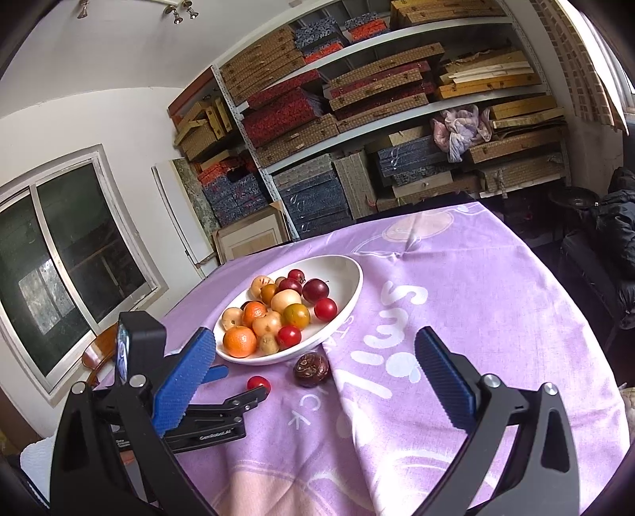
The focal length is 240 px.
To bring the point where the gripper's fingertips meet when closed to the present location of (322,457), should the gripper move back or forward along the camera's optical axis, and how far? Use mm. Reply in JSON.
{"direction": "forward", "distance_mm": 28}

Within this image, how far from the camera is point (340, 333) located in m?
0.303

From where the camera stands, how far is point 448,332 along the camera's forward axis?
0.735ft

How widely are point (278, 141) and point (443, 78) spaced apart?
1022 mm

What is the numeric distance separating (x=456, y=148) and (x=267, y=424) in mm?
1264

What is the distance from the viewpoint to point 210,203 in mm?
1807

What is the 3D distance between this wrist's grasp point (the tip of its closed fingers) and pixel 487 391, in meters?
0.092

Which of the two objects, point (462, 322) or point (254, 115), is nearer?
point (462, 322)

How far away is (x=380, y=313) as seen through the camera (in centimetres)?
30.2

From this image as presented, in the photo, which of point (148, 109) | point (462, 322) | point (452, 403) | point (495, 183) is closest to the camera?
point (452, 403)

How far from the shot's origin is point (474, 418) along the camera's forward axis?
2.09 inches

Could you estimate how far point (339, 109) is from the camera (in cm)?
117.5

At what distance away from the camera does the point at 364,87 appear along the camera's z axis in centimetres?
100.7

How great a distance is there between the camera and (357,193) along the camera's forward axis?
1389 millimetres

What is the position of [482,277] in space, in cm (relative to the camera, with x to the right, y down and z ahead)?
(22.0, 2.0, 26.4)

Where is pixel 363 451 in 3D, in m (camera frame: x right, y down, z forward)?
(0.036, 0.140, 0.139)

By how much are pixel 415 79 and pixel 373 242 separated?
1.011 m

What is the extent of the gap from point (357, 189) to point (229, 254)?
1022 millimetres

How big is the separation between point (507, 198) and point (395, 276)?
116.6 cm

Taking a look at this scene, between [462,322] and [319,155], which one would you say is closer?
[462,322]

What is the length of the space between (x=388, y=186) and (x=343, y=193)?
296mm

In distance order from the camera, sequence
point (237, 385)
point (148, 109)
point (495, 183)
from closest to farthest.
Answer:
point (237, 385)
point (495, 183)
point (148, 109)

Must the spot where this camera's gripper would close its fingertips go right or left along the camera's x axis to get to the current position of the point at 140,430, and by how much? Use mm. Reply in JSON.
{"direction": "left", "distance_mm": 49}

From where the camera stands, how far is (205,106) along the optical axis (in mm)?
1405

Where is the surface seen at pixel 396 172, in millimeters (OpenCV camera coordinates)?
(444, -487, 1214)

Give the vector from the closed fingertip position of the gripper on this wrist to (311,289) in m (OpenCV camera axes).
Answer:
(-0.006, 0.003, 0.226)

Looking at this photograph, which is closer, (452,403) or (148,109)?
(452,403)
